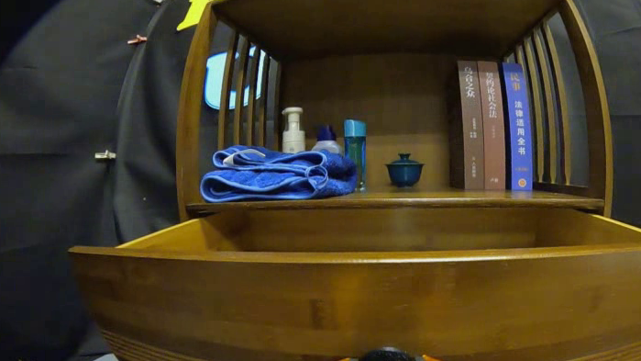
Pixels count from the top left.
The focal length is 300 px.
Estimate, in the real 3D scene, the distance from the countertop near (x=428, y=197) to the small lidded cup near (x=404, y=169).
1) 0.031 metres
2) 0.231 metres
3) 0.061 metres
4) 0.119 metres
2)

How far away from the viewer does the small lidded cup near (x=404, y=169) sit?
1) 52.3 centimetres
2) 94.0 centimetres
1)

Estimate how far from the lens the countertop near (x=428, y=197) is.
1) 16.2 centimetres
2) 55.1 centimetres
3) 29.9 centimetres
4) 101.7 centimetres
3)

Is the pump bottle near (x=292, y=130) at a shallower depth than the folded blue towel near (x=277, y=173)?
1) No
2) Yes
1)

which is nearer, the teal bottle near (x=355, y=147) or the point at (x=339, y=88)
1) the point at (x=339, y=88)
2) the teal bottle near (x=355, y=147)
2)

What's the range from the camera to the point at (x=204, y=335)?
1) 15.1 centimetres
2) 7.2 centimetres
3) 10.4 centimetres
1)

